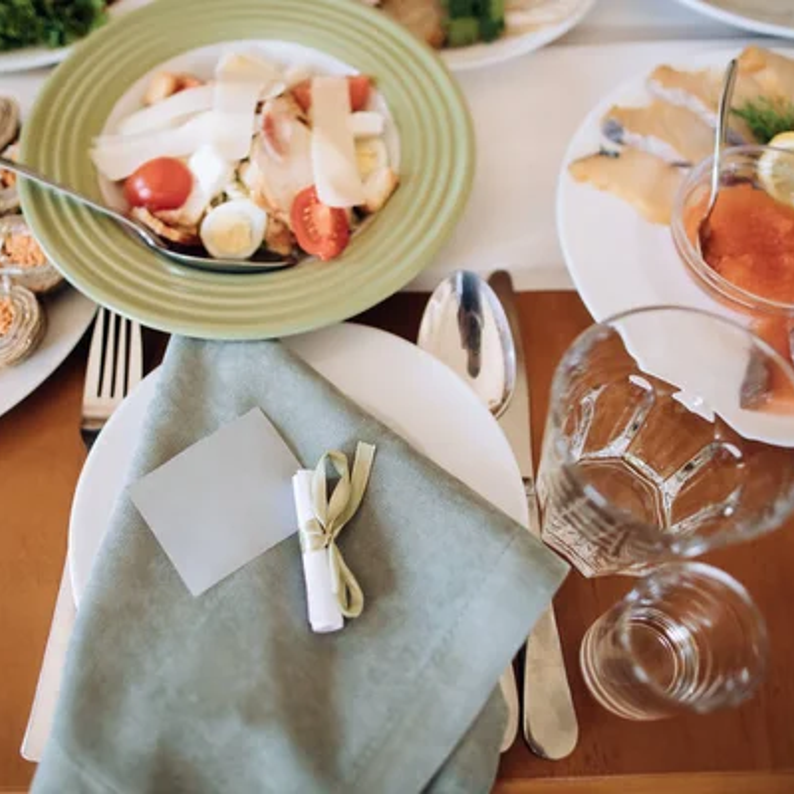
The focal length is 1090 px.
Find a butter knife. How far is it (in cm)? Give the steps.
Pixel: (544, 636)
Edge pixels: (501, 270), (552, 759)
Size in pixels = √((552 − 501)² + (759 − 270)²) = 492 px
Real size ≈ 19.5 cm
Distance = focal length × real size ÷ size in pixels = 1090 × 19.5 ÷ 492 = 43.2 cm
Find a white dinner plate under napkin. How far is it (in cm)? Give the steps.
Pixel: (360, 380)
Edge pixels: (70, 554), (471, 392)
Size in pixels = √((471 − 70)² + (554 − 392)²) = 432 px
Real size ≈ 18.8 cm
Distance = focal length × real size ÷ size in pixels = 1090 × 18.8 ÷ 432 = 47.4 cm
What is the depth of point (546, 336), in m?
0.519
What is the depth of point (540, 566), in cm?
40.4
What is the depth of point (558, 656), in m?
0.437
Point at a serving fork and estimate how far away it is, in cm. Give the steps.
Pixel: (96, 413)
Edge pixels: (32, 759), (120, 318)
Size in pixels = √((120 − 32)² + (759 − 318)²) = 450 px
Real size ≈ 20.7 cm
Distance = focal length × real size ÷ size in pixels = 1090 × 20.7 ÷ 450 = 50.1 cm
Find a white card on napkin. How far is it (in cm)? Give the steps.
Pixel: (221, 501)
Edge pixels: (169, 558), (278, 433)
Size in pixels = √((278 − 169)² + (558 − 433)²) = 166 px
Real size ≈ 6.7 cm
Distance = focal length × real size ÷ size in pixels = 1090 × 6.7 ÷ 166 = 44.0 cm
